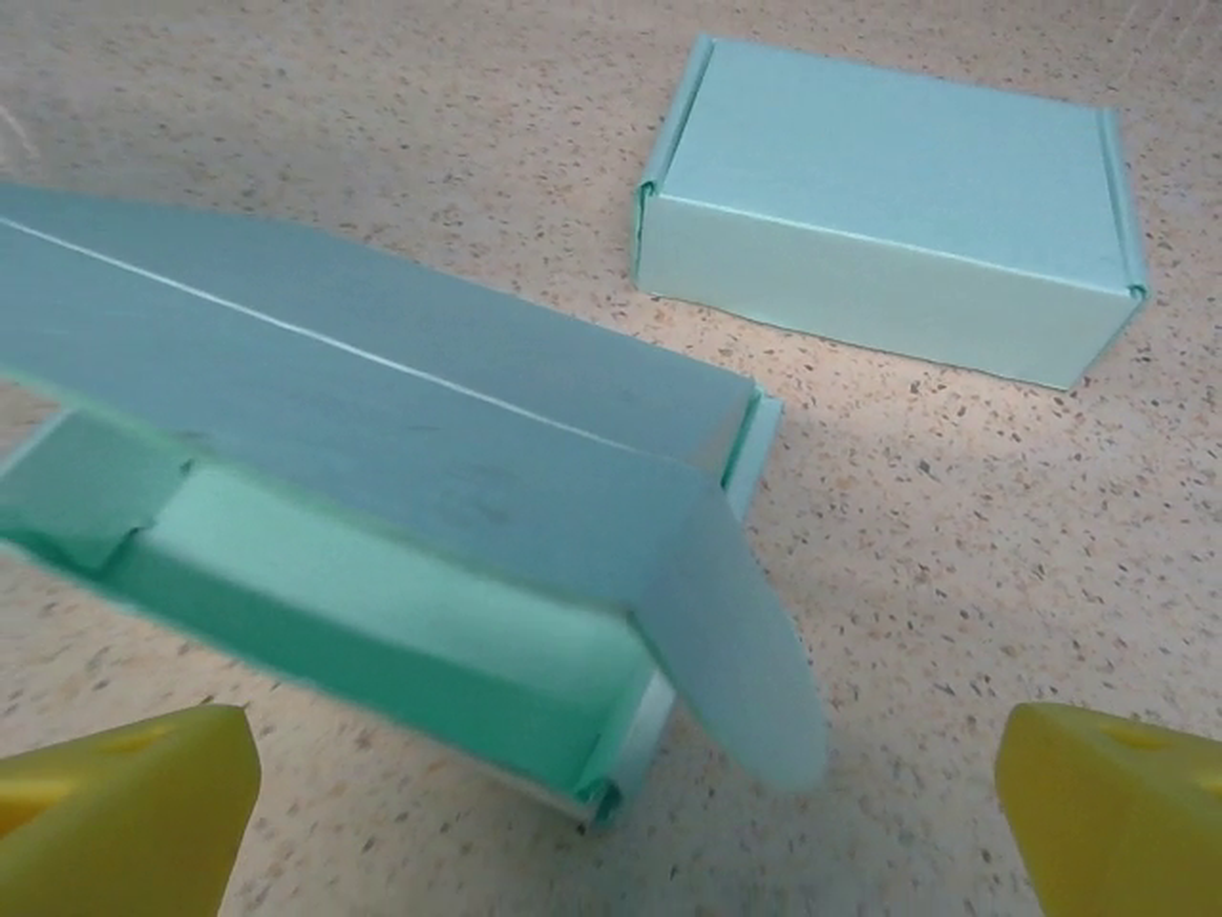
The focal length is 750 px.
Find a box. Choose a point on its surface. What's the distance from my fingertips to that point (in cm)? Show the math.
Where the fingertips would meet: pixel (624, 744), depth ≈ 9.3 cm
Box: pixel (892, 211), depth ≈ 22.8 cm
Forward = object depth - fingertip depth = 22.8 - 9.3 = 13.5 cm
Right of the fingertips ≈ 8.4 cm
Down from the fingertips ≈ -11.3 cm
Distance = sqrt(forward^2 + right^2 + down^2) = sqrt(13.5^2 + 8.4^2 + (-11.3)^2) = 19.5 cm
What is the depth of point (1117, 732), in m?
0.079
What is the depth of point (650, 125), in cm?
31.8
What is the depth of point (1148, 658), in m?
0.195
